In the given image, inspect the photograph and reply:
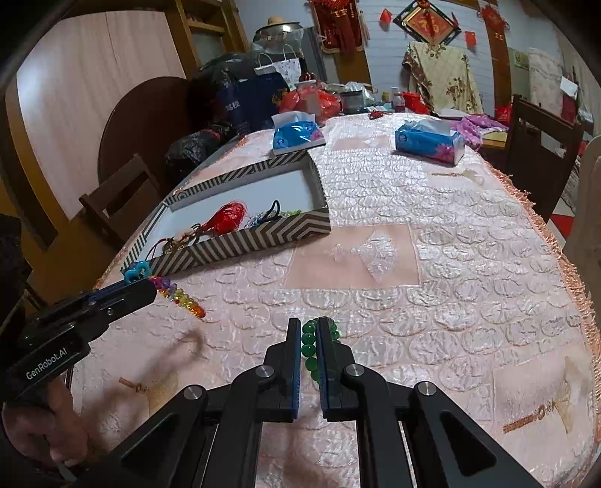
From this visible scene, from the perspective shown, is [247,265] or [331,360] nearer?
[331,360]

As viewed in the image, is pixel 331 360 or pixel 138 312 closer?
pixel 331 360

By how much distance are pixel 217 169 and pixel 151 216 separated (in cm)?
22.8

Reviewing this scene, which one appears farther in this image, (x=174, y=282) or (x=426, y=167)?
(x=426, y=167)

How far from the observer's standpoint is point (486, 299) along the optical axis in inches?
6.39

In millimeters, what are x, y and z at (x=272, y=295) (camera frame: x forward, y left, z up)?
(228, 29, -29)

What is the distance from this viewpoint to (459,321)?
0.521 ft

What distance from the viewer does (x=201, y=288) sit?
10.28 inches

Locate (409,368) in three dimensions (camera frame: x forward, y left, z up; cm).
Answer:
(14.7, -8.0, -7.6)

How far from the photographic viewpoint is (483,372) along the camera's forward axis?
0.123m

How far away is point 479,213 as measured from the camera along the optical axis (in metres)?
0.237

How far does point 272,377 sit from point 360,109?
0.937m

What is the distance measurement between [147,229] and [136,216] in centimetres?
57.5

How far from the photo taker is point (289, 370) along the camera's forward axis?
80 mm

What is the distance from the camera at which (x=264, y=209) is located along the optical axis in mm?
350

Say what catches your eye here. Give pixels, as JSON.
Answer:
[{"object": "green bracelet", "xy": [310, 345]}]

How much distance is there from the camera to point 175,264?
0.283 metres

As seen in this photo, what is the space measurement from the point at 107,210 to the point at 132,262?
65.7cm
